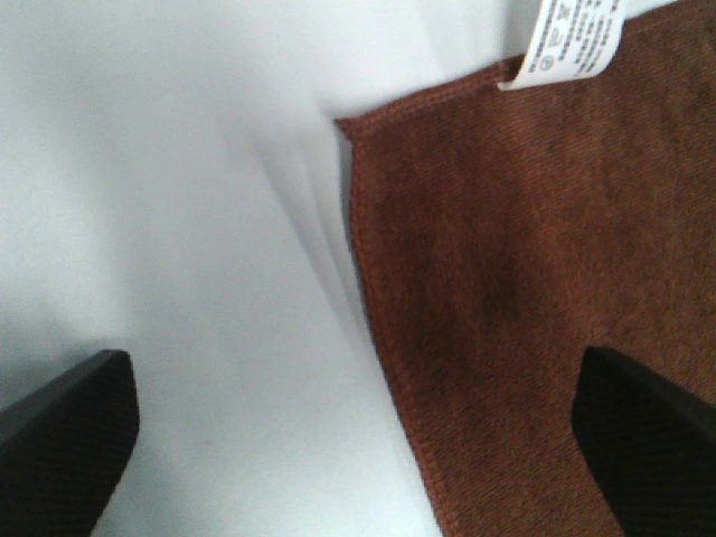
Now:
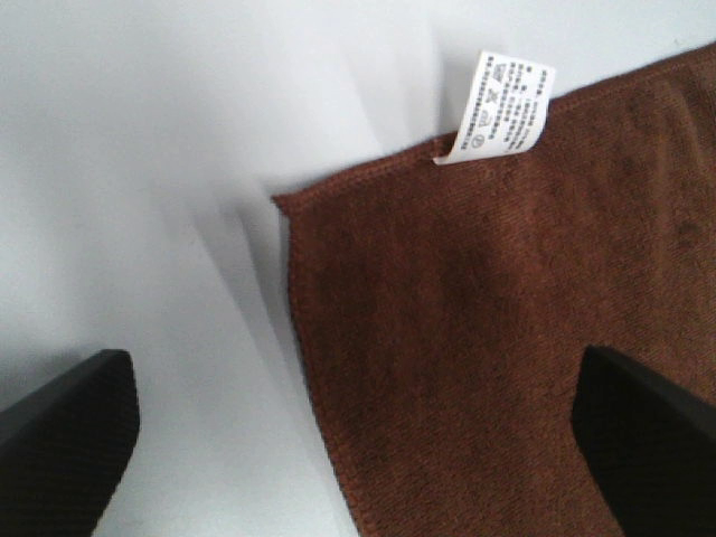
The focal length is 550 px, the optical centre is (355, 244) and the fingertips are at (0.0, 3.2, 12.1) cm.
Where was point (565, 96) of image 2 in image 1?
[639, 17]
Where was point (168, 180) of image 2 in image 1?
[232, 107]
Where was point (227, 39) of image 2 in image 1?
out of view
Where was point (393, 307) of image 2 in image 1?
[453, 239]
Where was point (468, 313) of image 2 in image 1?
[529, 247]
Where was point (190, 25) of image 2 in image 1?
out of view
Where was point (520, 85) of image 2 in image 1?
[594, 1]
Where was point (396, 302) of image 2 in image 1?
[456, 234]
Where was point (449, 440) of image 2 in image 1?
[507, 375]
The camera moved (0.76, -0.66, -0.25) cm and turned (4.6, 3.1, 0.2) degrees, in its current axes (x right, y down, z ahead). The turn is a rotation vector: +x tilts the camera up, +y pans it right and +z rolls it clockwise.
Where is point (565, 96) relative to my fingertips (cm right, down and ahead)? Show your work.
In image 1: (639, 17)
Lens distortion: small
Corrected for the turn = (639, 17) rotated by (-4.6, -3.1, -0.2) degrees = (594, 71)
Disparity in x = 594 - 565 = 29 px
Pixels from centre = 594 - 355 = 239 px
Depth = (focal length * move right - pixels from centre * move ahead) / disparity = (550 * 0.76 - 239 * (-0.25)) / 29 = (418 - (-59.75)) / 29 = 477.75 / 29 = 16.5 cm
Right of the camera = (x - centre x) * depth / focal length = (565 - 355) * 16.5 / 550 = 6.3 cm
Down from the camera = (y - centre y) * depth / focal length = (96 - 244) * 16.5 / 550 = -4.4 cm
From the fingertips = (right, down, depth) - fingertips = (6.3, -4.4, 16.5) - (0.0, 3.2, 12.1) = (6.3, -7.6, 4.4) cm
Between the fingers? no
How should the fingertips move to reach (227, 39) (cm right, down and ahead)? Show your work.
In image 1: out of view, so can't triangulate
Estimated depth: about 13.7 cm
Right of the camera = (x - centre x) * depth / focal length = (227 - 355) * 13.7 / 550 = -3.2 cm
Down from the camera = (y - centre y) * depth / focal length = (39 - 244) * 13.7 / 550 = -5.1 cm
From the fingertips = (right, down, depth) - fingertips = (-3.2, -5.1, 13.7) - (0.0, 3.2, 12.1) = (-3.2, -8.3, 1.6) cm
Between the fingers? no
